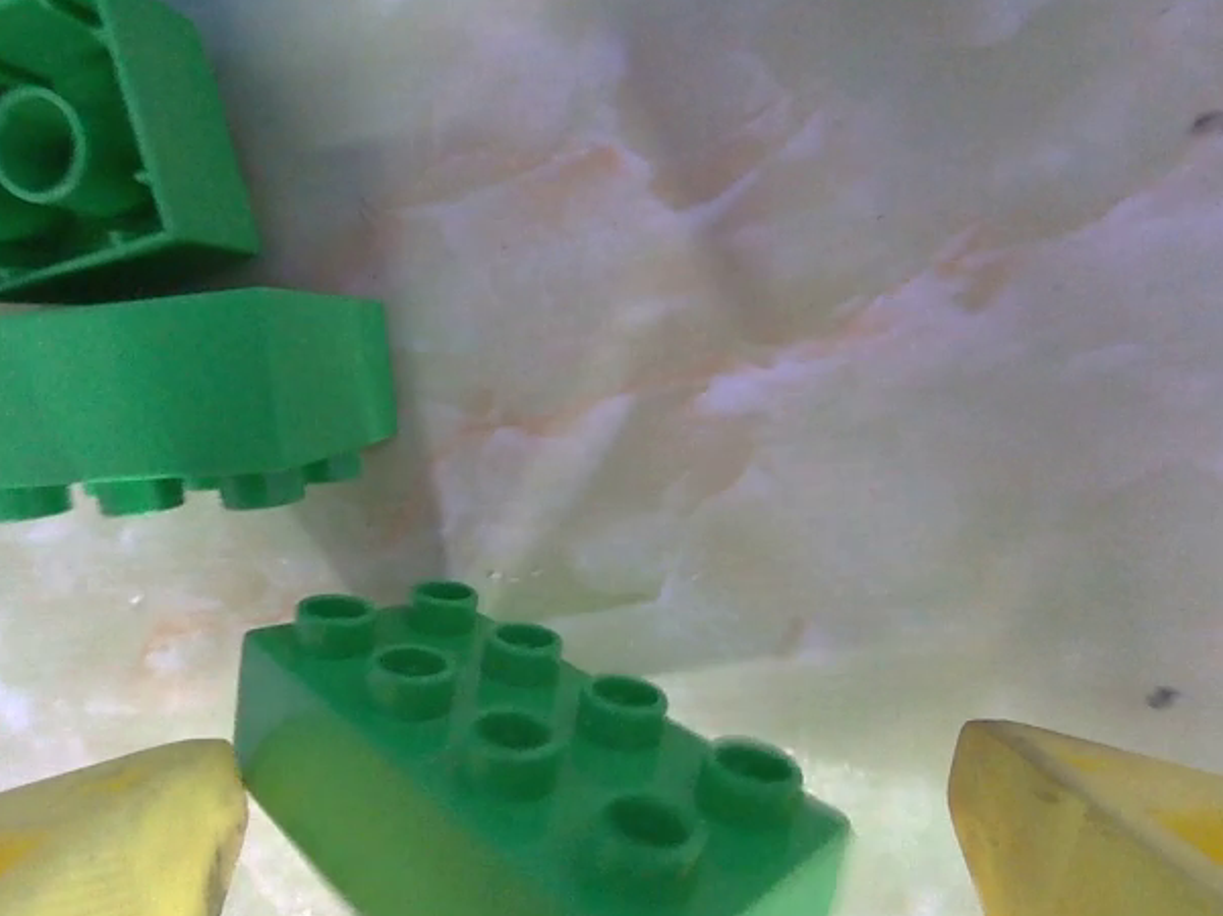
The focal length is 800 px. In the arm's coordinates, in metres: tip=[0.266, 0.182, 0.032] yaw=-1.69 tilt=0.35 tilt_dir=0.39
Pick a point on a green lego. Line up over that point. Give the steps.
Green lego: at (491, 794)
Going straight down, the gripper lands at: (596, 769)
Offset right in the image ≈ -0.007 m
Offset up in the image ≈ 0.008 m (as if seen from straight overhead; perspective puts the point's pixel below the landing spot)
Image right, in the arm's axes = (cos(yaw), sin(yaw)) = (cos(-1.69), sin(-1.69)) = (-0.119, -0.993)
Image up, in the arm's axes = (-sin(yaw), cos(yaw)) = (0.993, -0.119)
Move = offset right × image right + offset up × image up = -0.007 × (-0.119, -0.993) + 0.008 × (0.993, -0.119) = (0.009, 0.006) m
New position = tip + move = (0.266, 0.182) + (0.009, 0.006) = (0.275, 0.188) m
Distance to move = √(0.009² + 0.006²) = 0.011 m
Lined up already (within 0.02 m)? 0.011 < 0.02, so yes
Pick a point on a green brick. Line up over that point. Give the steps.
Green brick: at (253, 395)
Going straight down, the gripper lands at: (596, 769)
Offset right in the image ≈ -0.034 m
Offset up in the image ≈ 0.045 m
Image right, in the arm's axes = (cos(yaw), sin(yaw)) = (cos(-1.69), sin(-1.69)) = (-0.119, -0.993)
Image up, in the arm's axes = (-sin(yaw), cos(yaw)) = (0.993, -0.119)
Move = offset right × image right + offset up × image up = -0.034 × (-0.119, -0.993) + 0.045 × (0.993, -0.119) = (0.049, 0.028) m
New position = tip + move = (0.266, 0.182) + (0.049, 0.028) = (0.315, 0.210) m
Distance to move = √(0.049² + 0.028²) = 0.056 m
Lined up already (within 0.02 m)? 0.056 ≥ 0.02, so no
